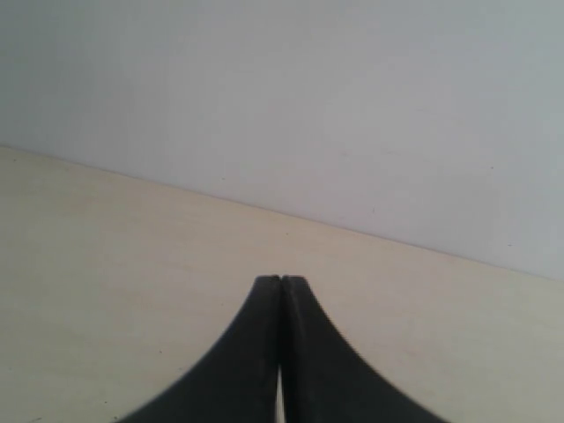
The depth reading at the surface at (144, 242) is 53 centimetres.
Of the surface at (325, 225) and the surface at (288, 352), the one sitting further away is the surface at (325, 225).
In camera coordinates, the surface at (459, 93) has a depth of 63 centimetres.
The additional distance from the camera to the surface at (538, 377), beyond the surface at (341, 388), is 43 centimetres.
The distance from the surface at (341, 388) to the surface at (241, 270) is 47 centimetres.
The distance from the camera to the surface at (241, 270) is 53 centimetres.
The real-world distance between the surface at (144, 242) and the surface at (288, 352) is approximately 47 centimetres.
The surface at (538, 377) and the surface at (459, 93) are 38 centimetres apart.
